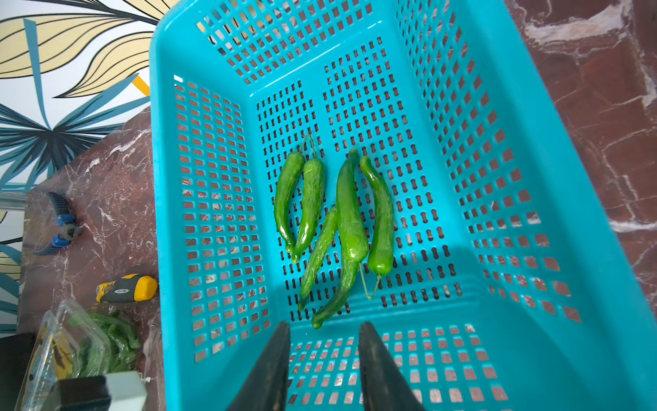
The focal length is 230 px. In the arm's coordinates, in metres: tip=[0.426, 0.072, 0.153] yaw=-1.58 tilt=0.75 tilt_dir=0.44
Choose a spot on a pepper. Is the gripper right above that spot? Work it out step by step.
Pepper: pixel (325, 238)
Going straight down, the gripper lands at: (377, 288)
Gap right in the picture ≈ -0.043 m
Gap up in the picture ≈ 0.043 m
Picture right, in the arm's axes = (cos(yaw), sin(yaw)) = (cos(-1.58), sin(-1.58)) = (-0.009, -1.000)
Picture up, in the arm's axes = (-sin(yaw), cos(yaw)) = (1.000, -0.009)
Move = gap right × picture right + gap up × picture up = -0.043 × (-0.009, -1.000) + 0.043 × (1.000, -0.009) = (0.043, 0.043) m
Target = tip + move = (0.426, 0.072) + (0.043, 0.043) = (0.469, 0.115) m
Length of the move = √(0.043² + 0.043²) = 0.061 m
Lined up (within 0.02 m)? 0.061 ≥ 0.02, so no
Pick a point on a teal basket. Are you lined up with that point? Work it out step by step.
Teal basket: pixel (510, 314)
Going straight down, the gripper lands at: (377, 288)
Gap right in the picture ≈ 0.090 m
Gap up in the picture ≈ -0.004 m
Picture right, in the arm's axes = (cos(yaw), sin(yaw)) = (cos(-1.58), sin(-1.58)) = (-0.009, -1.000)
Picture up, in the arm's axes = (-sin(yaw), cos(yaw)) = (1.000, -0.009)
Move = gap right × picture right + gap up × picture up = 0.090 × (-0.009, -1.000) + (-0.004) × (1.000, -0.009) = (-0.005, -0.090) m
Target = tip + move = (0.426, 0.072) + (-0.005, -0.090) = (0.421, -0.018) m
Length of the move = √((-0.005)² + (-0.090)²) = 0.090 m
Lined up (within 0.02 m)? 0.090 ≥ 0.02, so no
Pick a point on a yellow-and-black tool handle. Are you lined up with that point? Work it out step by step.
Yellow-and-black tool handle: pixel (135, 287)
Going straight down, the gripper lands at: (377, 288)
Gap right in the picture ≈ -0.332 m
Gap up in the picture ≈ -0.018 m
Picture right, in the arm's axes = (cos(yaw), sin(yaw)) = (cos(-1.58), sin(-1.58)) = (-0.009, -1.000)
Picture up, in the arm's axes = (-sin(yaw), cos(yaw)) = (1.000, -0.009)
Move = gap right × picture right + gap up × picture up = -0.332 × (-0.009, -1.000) + (-0.018) × (1.000, -0.009) = (-0.015, 0.332) m
Target = tip + move = (0.426, 0.072) + (-0.015, 0.332) = (0.411, 0.404) m
Length of the move = √((-0.015)² + 0.332²) = 0.332 m
Lined up (within 0.02 m)? 0.332 ≥ 0.02, so no
